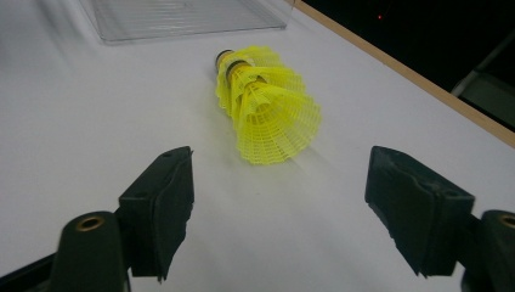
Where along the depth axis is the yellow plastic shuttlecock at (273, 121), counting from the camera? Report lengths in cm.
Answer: About 22.1 centimeters.
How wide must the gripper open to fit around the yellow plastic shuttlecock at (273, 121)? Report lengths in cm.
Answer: About 6.4 centimeters.
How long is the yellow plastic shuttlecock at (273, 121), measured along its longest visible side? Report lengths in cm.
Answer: About 9.5 centimeters.
